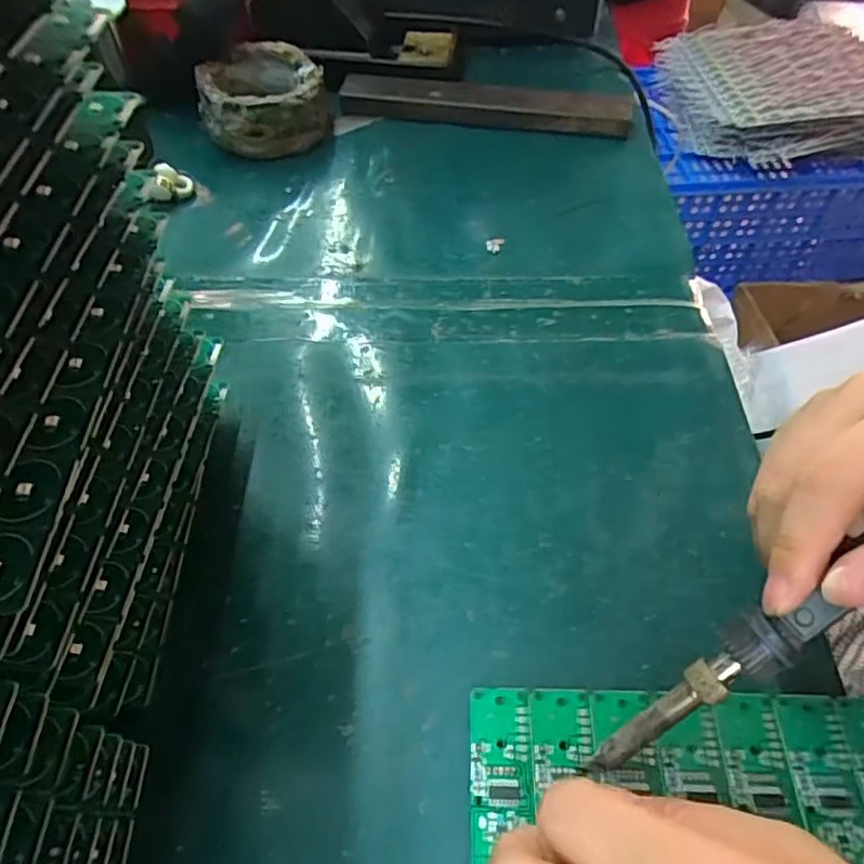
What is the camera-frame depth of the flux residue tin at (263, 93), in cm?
44.4
